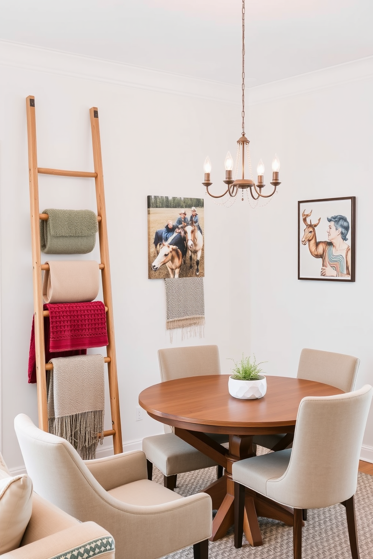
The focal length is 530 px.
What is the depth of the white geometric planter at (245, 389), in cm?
269.1
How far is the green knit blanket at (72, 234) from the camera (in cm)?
333.0
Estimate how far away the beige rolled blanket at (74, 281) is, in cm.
332.6
